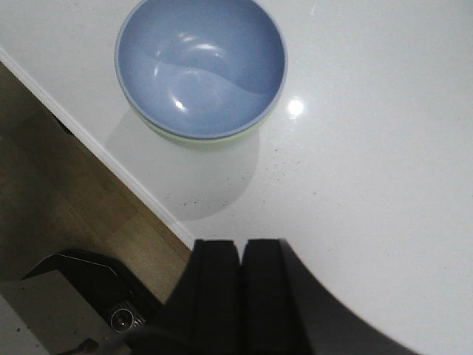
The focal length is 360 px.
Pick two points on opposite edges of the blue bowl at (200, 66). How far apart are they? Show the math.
Real span ≈ 13.3 cm
Edge pixels: (116, 69), (284, 69)
Span in pixels = 284 − 116 = 168 px
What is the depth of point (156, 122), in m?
0.27
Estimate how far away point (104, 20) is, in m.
0.39
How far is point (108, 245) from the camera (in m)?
1.03
